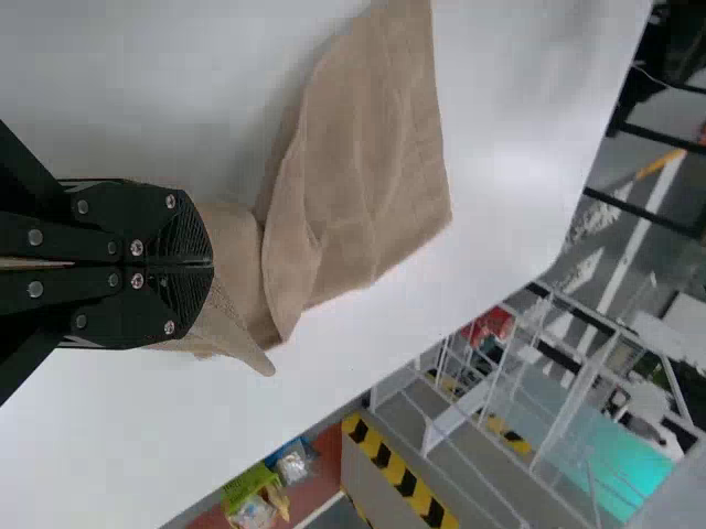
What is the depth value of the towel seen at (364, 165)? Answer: roughly 46 cm
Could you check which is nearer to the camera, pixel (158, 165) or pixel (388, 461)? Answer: pixel (158, 165)
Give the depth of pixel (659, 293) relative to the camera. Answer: roughly 795 cm
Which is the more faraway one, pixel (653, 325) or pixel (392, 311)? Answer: pixel (653, 325)
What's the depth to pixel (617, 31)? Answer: roughly 70 cm
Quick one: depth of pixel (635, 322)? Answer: roughly 760 cm
